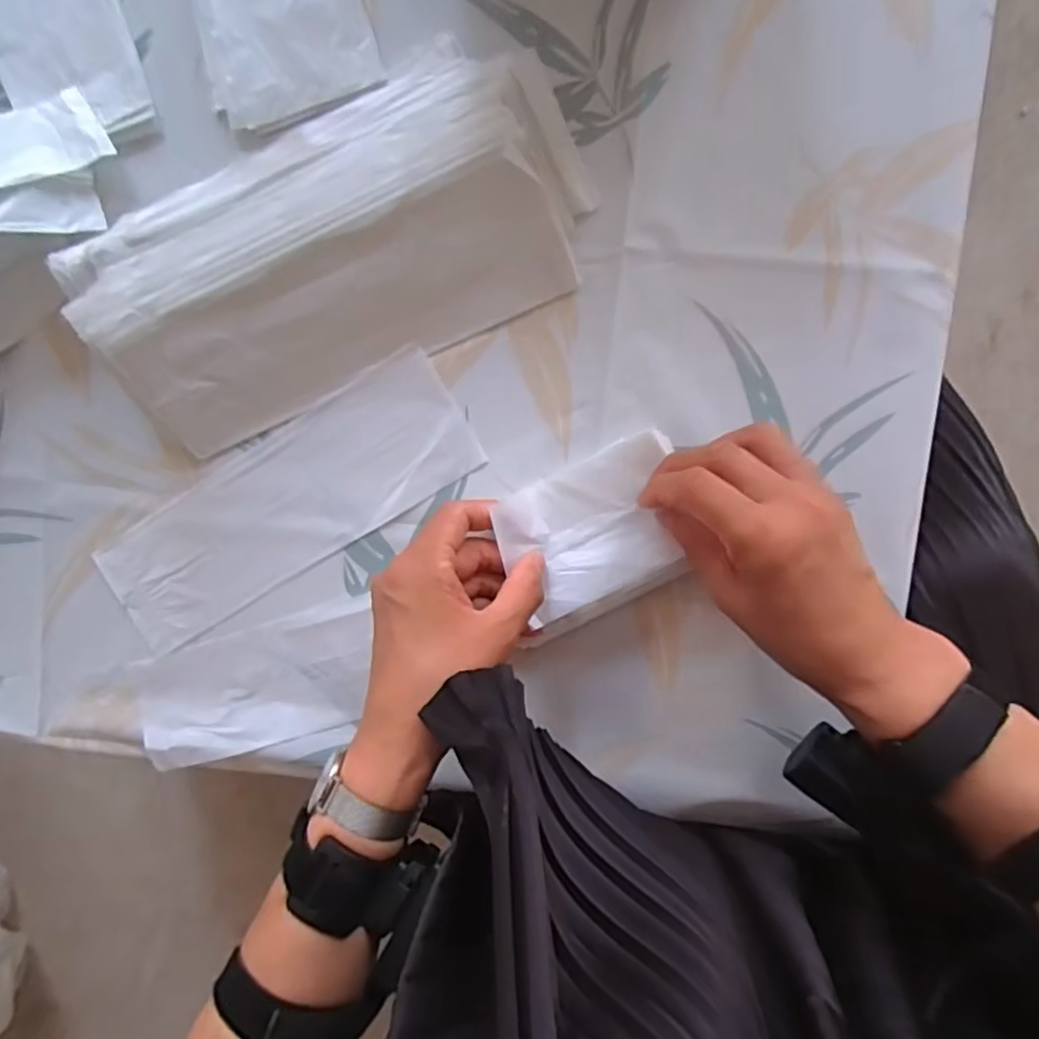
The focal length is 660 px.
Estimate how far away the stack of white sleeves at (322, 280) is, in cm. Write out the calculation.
Endpoints: (80, 340), (556, 101)
Physical span ≈ 29.5 cm
Span in pixels = √((556 - 80)² + (340 - 101)²) = 533 px
Distance from the camera = focal length × physical span / span in pixels = 660 × 29.5 / 533 = 36.5 cm
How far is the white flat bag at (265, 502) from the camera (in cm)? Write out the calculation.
Endpoints: (122, 603), (456, 401)
Physical span ≈ 24.1 cm
Span in pixels = √((456 - 122)² + (603 - 401)²) = 390 px
Distance from the camera = focal length × physical span / span in pixels = 660 × 24.1 / 390 = 40.8 cm
